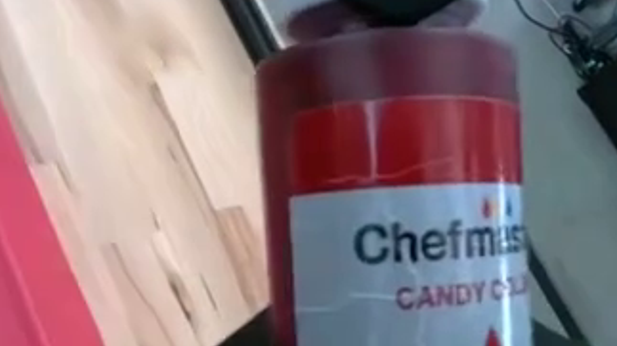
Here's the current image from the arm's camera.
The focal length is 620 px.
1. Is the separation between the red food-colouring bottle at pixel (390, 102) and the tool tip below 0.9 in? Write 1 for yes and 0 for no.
0
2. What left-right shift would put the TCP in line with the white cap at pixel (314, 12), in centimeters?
1.3 cm left
